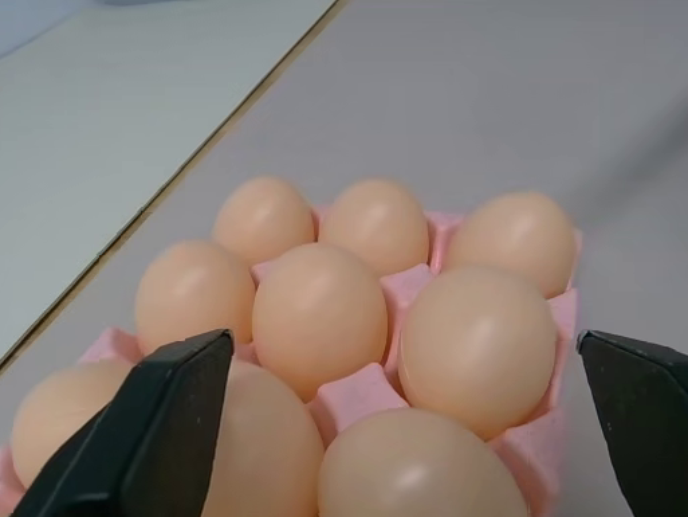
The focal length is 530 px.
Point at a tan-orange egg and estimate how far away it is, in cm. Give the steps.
Location: (478, 347)
Opposite edges: (408, 314), (549, 380)
Apparent size = sqrt((549 - 408)^2 + (380 - 314)^2) = 156 px
Actual size: about 3.6 cm
Distance = focal length * actual size / apparent size = 530 * 3.6 / 156 = 12.2 cm
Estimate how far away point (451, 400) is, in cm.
11.5
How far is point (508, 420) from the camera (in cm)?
11.6
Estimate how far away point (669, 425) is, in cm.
7.5
